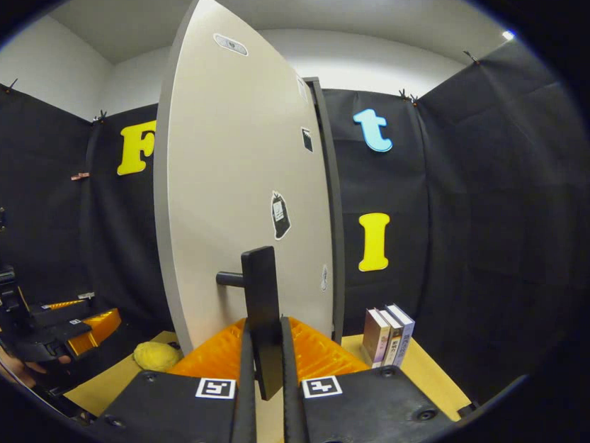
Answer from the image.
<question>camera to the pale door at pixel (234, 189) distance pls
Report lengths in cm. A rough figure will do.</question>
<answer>16 centimetres.</answer>
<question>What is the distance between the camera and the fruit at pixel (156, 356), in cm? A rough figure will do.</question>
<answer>52 centimetres.</answer>
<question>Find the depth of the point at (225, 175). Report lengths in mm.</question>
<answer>148 millimetres.</answer>
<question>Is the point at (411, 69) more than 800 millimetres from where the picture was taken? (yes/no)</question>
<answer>Yes.</answer>
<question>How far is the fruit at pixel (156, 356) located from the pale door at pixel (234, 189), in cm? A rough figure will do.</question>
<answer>76 centimetres.</answer>
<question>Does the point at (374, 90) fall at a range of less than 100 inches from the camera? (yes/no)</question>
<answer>Yes.</answer>
